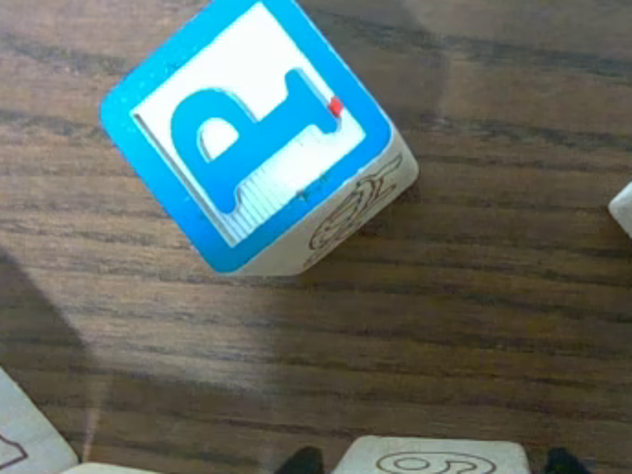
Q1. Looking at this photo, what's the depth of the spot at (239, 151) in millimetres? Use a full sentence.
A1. The depth at the spot at (239, 151) is 80mm.

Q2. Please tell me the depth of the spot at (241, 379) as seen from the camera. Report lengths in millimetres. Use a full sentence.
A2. The camera sees the spot at (241, 379) at a depth of 110mm.

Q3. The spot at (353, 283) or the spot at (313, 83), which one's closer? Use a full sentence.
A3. When the spot at (313, 83) and the spot at (353, 283) are compared by distance to the camera, the closer is the spot at (313, 83).

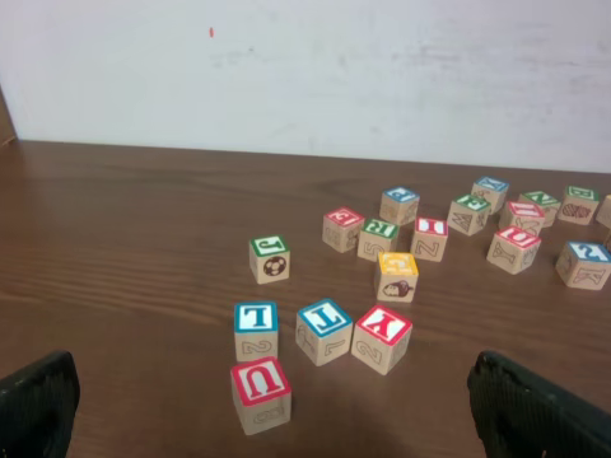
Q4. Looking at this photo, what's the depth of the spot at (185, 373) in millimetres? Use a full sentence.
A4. The depth at the spot at (185, 373) is 286mm.

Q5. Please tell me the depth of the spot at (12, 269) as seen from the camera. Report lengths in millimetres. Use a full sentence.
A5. The camera sees the spot at (12, 269) at a depth of 373mm.

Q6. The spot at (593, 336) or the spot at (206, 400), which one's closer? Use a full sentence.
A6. When the spot at (206, 400) and the spot at (593, 336) are compared by distance to the camera, the closer is the spot at (206, 400).

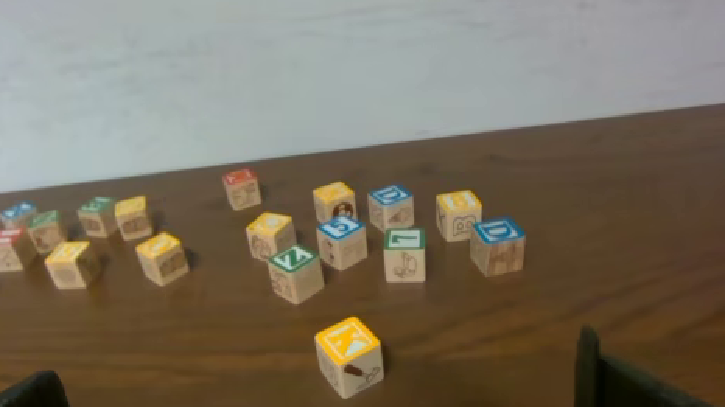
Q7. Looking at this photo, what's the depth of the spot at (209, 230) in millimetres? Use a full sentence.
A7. The depth at the spot at (209, 230) is 488mm.

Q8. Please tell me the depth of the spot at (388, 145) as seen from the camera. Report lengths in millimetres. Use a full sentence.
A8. The camera sees the spot at (388, 145) at a depth of 629mm.

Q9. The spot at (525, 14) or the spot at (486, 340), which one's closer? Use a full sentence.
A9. When the spot at (486, 340) and the spot at (525, 14) are compared by distance to the camera, the closer is the spot at (486, 340).

